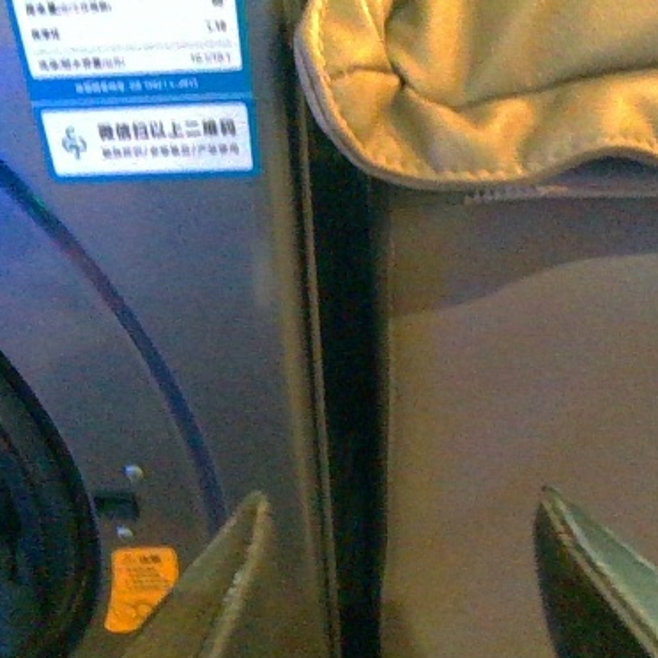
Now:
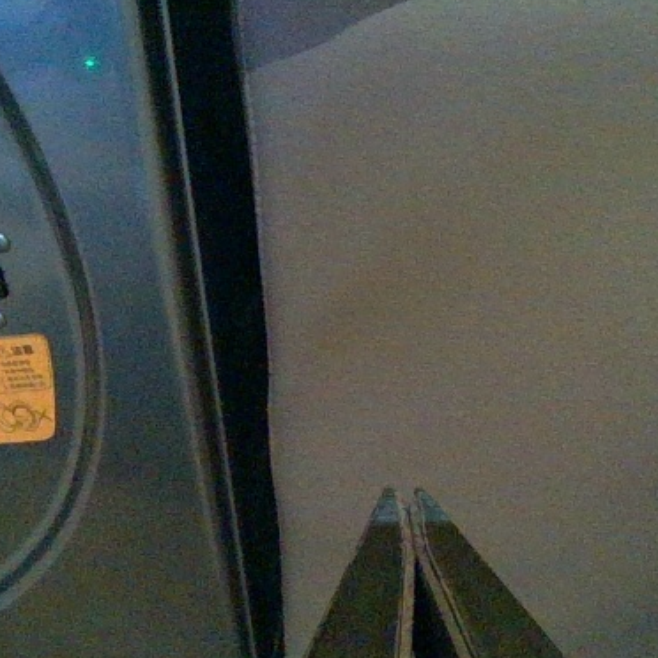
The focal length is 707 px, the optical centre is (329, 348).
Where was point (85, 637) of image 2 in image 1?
out of view
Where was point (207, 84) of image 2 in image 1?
[345, 320]
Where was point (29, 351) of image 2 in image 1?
[156, 560]
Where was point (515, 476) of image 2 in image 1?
hidden
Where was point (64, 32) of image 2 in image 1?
[220, 309]
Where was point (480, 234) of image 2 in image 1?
[619, 459]
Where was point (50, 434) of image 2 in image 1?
hidden
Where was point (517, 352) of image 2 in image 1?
[646, 555]
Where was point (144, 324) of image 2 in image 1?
[277, 543]
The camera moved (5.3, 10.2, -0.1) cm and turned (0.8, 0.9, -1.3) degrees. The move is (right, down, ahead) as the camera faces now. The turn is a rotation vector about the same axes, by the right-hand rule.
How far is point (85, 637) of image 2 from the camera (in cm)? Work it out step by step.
Match in image 1: out of view, so can't triangulate
Estimated depth ≈ 42.8 cm
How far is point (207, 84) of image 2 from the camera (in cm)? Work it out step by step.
Match in image 1: (345, 320)
Lens distortion: small
Corrected for the turn = (345, 320) rotated by (-0.8, -0.9, 1.3) degrees = (334, 330)
Parallax in y = 330 - 84 = 246 px
Pixels from centre = 330 - 348 = -18 px
Depth = (focal length · move down - pixels from centre · move ahead) / parallax = (707 · 10.2 - (-18) · (-0.1)) / 246 = (7211.4 - 1.8) / 246 = 7209.6 / 246 = 29.3 cm
